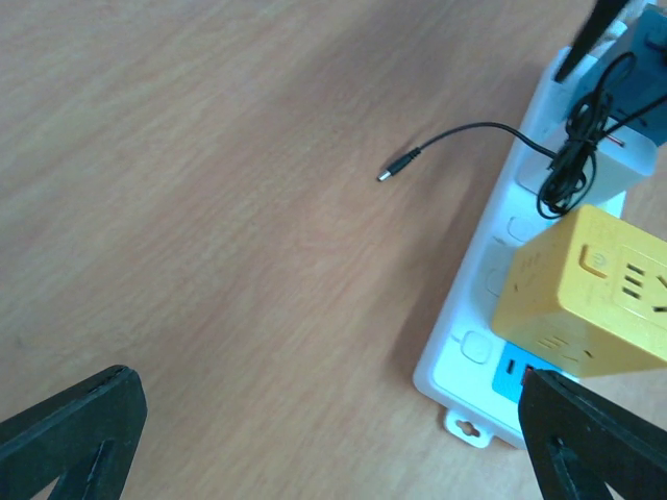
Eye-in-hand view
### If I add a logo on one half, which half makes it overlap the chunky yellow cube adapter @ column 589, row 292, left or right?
right

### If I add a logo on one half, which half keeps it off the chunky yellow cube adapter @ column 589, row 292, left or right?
left

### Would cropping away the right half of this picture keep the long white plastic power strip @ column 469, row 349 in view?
no

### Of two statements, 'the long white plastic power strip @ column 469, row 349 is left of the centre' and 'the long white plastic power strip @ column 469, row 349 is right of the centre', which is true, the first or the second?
the second

